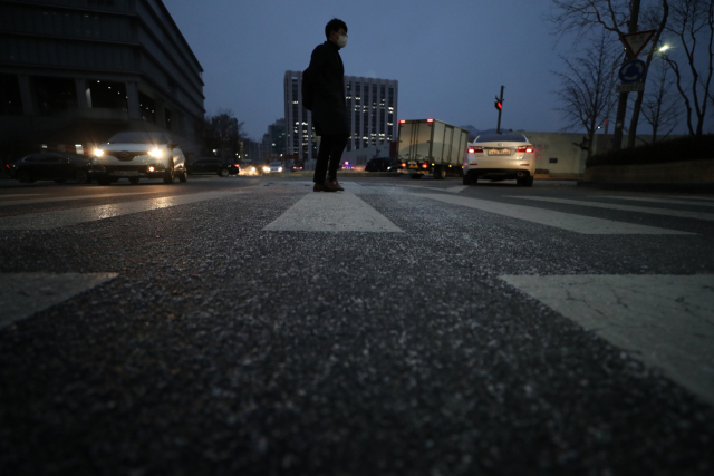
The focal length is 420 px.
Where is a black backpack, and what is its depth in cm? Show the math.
Pixel: (308, 89)
Endpoints: (308, 66), (308, 109)
Apparent size = 109 − 66 = 43 px
True size ≈ 44.1 cm
Distance from the camera = focal length × true size / apparent size = 420 × 44.1 / 43 = 430.7 cm
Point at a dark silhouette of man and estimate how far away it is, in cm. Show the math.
Pixel: (330, 105)
Endpoints: (328, 190), (335, 18)
Apparent size = √((335 − 328)² + (190 − 18)²) = 172 px
True size ≈ 173.8 cm
Distance from the camera = focal length × true size / apparent size = 420 × 173.8 / 172 = 424.4 cm
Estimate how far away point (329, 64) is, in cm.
414.2
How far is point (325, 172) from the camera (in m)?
4.621
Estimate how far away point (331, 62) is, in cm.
413.9
